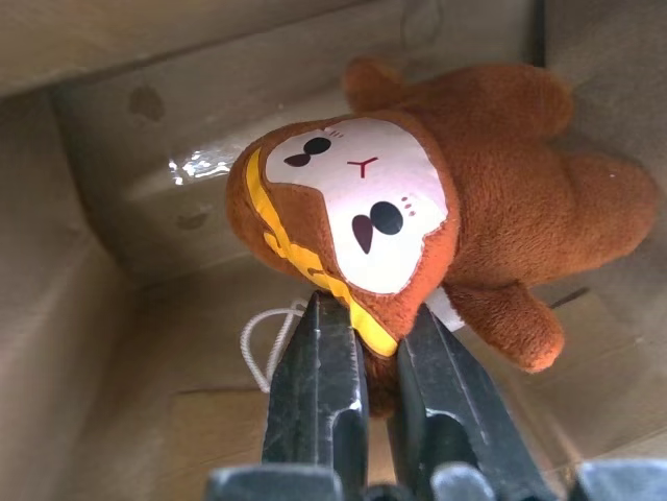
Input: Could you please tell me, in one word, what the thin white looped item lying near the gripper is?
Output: String
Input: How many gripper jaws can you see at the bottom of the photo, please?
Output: There are two gripper jaws.
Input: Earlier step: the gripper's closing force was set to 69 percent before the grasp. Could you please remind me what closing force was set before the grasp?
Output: The closing force was set to 69 percent.
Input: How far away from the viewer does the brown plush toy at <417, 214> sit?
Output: 8.3 cm
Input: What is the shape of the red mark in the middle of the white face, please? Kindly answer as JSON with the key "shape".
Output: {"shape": "Y-shaped"}
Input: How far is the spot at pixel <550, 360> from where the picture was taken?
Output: 10.6 cm
